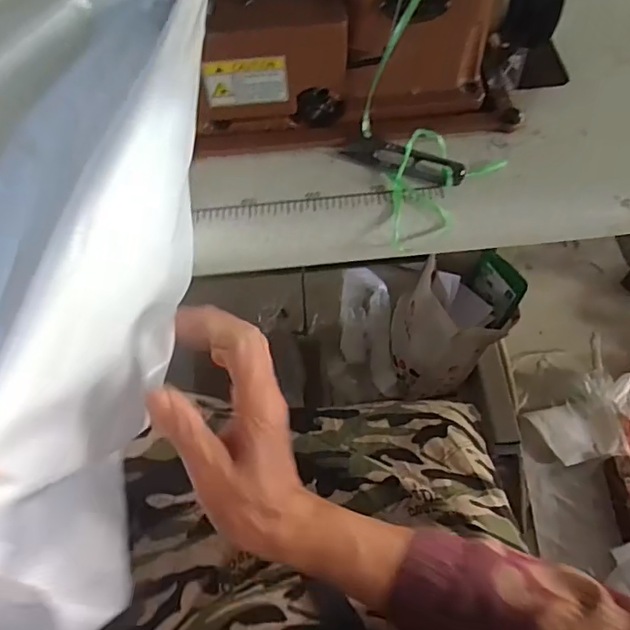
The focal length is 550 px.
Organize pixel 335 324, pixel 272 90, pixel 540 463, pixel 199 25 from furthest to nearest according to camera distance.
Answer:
pixel 335 324 > pixel 540 463 > pixel 272 90 > pixel 199 25

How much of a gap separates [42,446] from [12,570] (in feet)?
0.199

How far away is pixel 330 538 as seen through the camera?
1.020 feet

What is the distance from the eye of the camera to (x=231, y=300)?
1164mm

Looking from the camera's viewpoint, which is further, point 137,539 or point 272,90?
point 137,539

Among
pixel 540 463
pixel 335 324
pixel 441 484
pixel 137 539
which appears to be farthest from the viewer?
pixel 335 324

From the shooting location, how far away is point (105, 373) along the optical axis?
12.23 inches

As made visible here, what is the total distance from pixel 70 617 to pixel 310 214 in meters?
0.302

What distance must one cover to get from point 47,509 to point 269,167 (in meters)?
0.296

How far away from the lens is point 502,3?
17.34 inches

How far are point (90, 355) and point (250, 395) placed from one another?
0.291 feet

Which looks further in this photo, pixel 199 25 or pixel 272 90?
pixel 272 90

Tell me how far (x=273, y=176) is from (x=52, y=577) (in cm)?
31.7

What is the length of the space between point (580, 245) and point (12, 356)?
1286 millimetres

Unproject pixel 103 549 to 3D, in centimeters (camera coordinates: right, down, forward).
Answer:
(-12.8, 14.2, 33.1)

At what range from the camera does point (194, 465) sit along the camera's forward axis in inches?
11.56

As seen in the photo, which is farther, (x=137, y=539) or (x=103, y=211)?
(x=137, y=539)

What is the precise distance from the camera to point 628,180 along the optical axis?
0.440 metres

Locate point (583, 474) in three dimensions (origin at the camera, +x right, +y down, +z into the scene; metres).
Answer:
(0.493, 0.293, 1.005)

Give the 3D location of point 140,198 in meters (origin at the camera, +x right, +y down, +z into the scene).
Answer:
(-0.103, -0.069, 0.323)

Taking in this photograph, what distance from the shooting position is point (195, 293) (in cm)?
115.2

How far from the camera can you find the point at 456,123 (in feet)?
1.539

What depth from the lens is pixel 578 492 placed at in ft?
3.285
